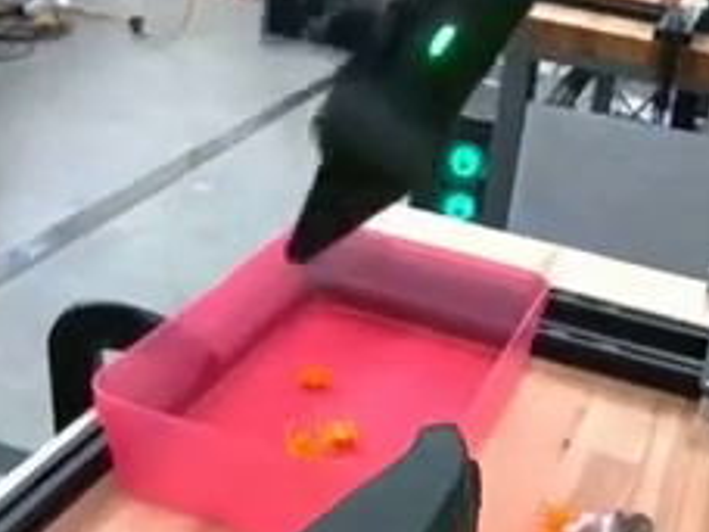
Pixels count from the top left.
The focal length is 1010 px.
> Compute the norm of the vector from the point at 452,356 to the point at 427,48.
A: 15.8 inches B: 10.7 inches
B
> Compute the norm of the vector from the point at 203,437 to the point at 508,110.
A: 33.9 inches B: 53.3 inches C: 13.7 inches D: 21.6 inches
B
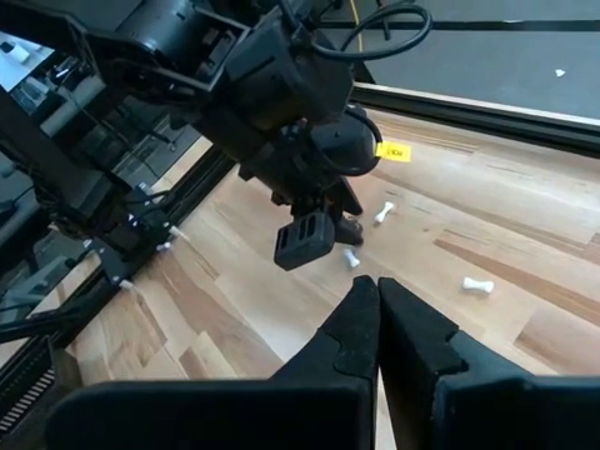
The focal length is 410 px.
> Compute the norm of the vector from the point at 438,31 to the point at 366,153.
A: 161.9 inches B: 307.7 inches C: 85.2 inches
C
> Compute the norm of the vector from the point at 216,319 to the point at 438,270.
A: 4.8 inches B: 10.6 inches
B
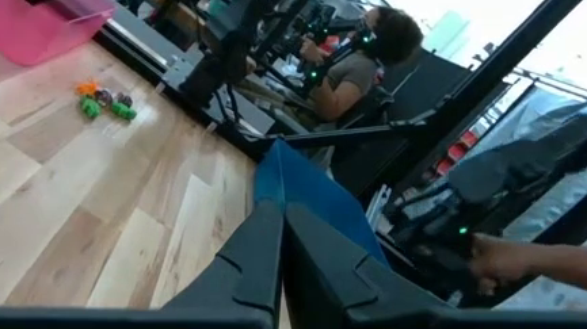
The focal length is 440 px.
> Compute the norm of the vector from the point at 14,56 to the point at 27,179.
A: 7.5 inches B: 15.7 inches
A
> Compute the norm of the vector from the point at 94,98 to the point at 437,145.
A: 22.5 inches B: 5.6 inches C: 44.8 inches D: 11.3 inches
A
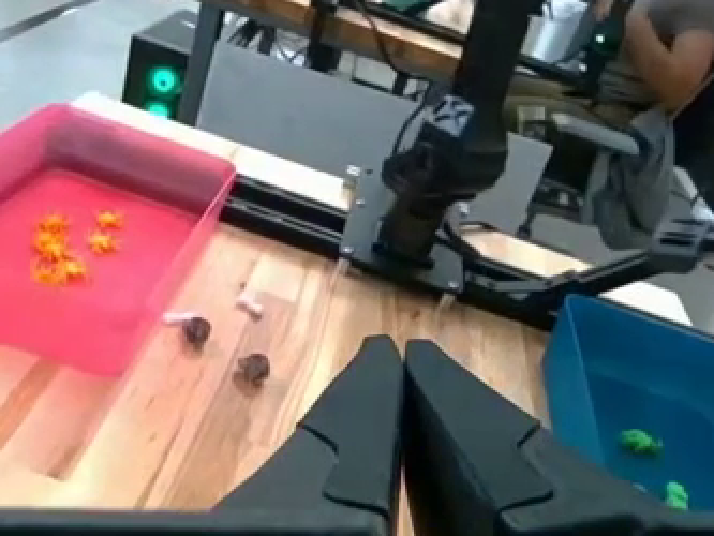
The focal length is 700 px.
> Compute the norm of the vector from the point at 655,487 to the point at 314,56.
A: 54.8 inches B: 6.7 inches C: 13.5 inches D: 27.2 inches
A
> Compute the norm of the vector from the point at 48,5 to the point at 584,118.
A: 80.5 inches B: 117.7 inches
B
